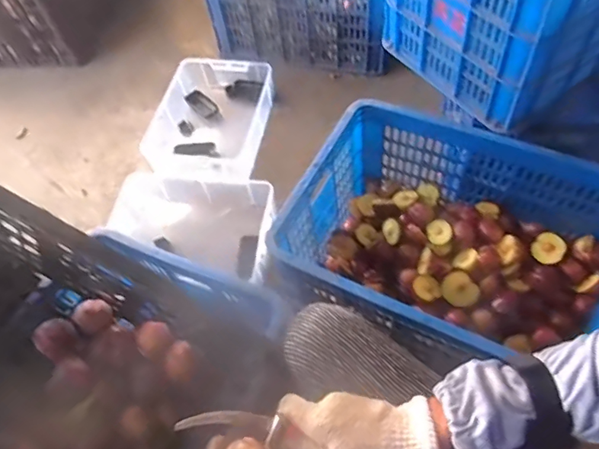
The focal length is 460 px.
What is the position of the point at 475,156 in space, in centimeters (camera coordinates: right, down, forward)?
(32.0, -12.4, 83.4)

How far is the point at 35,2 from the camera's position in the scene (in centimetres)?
131.6

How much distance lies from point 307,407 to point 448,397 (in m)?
0.118

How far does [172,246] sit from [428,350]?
64.2 centimetres

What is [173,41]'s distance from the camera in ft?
4.950

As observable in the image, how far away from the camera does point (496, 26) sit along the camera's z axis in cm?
68.7

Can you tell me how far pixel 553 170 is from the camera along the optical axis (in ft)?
2.552

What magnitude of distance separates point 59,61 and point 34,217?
1226mm

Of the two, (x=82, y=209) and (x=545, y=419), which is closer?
(x=545, y=419)

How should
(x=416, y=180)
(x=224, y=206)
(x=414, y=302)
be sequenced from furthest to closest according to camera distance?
1. (x=224, y=206)
2. (x=416, y=180)
3. (x=414, y=302)

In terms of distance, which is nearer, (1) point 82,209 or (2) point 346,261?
(2) point 346,261

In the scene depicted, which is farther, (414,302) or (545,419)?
(414,302)

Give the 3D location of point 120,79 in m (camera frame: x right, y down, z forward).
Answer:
(-0.545, -0.442, 1.428)

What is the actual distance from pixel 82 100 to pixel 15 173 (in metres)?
0.287

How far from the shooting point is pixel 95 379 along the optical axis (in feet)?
2.152

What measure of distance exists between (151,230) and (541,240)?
846mm

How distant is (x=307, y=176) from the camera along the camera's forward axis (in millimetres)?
788

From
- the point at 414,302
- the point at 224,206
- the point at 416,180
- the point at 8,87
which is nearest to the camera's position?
the point at 414,302

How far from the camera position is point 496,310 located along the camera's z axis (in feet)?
2.726

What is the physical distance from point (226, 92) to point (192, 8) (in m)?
0.423

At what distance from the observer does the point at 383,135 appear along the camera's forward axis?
907mm

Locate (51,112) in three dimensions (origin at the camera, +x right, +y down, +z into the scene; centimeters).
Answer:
(-73.0, -32.9, 138.3)

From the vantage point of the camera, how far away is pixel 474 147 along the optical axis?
0.820 metres
